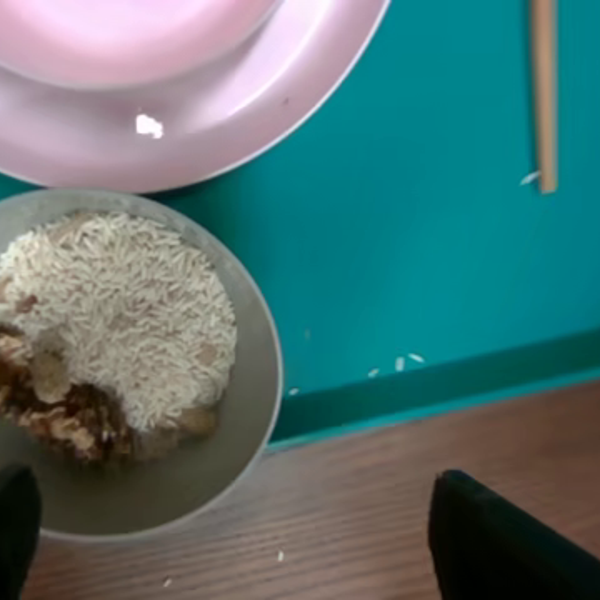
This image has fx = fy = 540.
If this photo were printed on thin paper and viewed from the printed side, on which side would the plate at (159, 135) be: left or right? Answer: left
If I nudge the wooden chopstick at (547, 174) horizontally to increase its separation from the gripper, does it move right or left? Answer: right
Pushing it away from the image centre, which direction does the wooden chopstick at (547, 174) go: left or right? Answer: right
